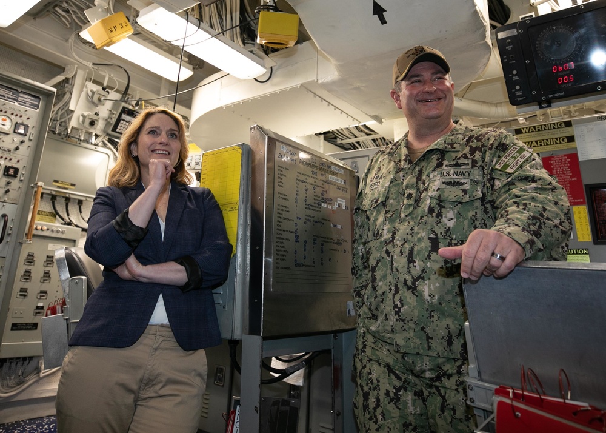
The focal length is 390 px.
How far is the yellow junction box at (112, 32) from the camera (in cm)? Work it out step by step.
Edges: (92, 39), (129, 21)
Physical size ≈ 31.3 cm
Size in pixels = √((129 - 92)² + (39 - 21)²) = 41 px
Depth = focal length · physical size / size in pixels = 390 · 31.3 / 41 = 297.7 cm
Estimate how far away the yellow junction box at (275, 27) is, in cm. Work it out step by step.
Edges: (257, 29), (298, 29)
Physical size ≈ 26.9 cm
Size in pixels = 298 - 257 = 41 px
Depth = focal length · physical size / size in pixels = 390 · 26.9 / 41 = 255.9 cm
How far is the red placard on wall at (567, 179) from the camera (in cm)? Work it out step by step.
Edges: (562, 154), (571, 205)
Physical size ≈ 30.7 cm
Size in pixels = √((571 - 562)² + (205 - 154)²) = 52 px
Depth = focal length · physical size / size in pixels = 390 · 30.7 / 52 = 230.2 cm
